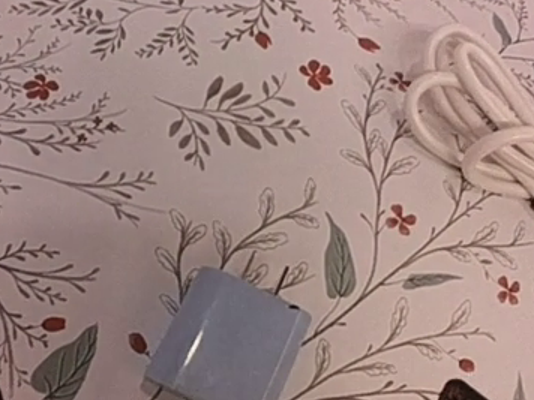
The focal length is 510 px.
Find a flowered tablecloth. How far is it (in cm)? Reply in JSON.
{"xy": [44, 29], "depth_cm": 23.1}
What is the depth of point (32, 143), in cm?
20.2
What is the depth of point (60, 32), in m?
0.231
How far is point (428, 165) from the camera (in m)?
0.225
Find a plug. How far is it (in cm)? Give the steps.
Location: (227, 346)
Edge pixels: (172, 319), (289, 375)
Size in pixels = sqrt((289 - 172)**2 + (375 - 319)**2) = 130 px
Actual size ~ 4.1 cm
Depth = focal length * actual size / size in pixels = 510 * 4.1 / 130 = 16.1 cm
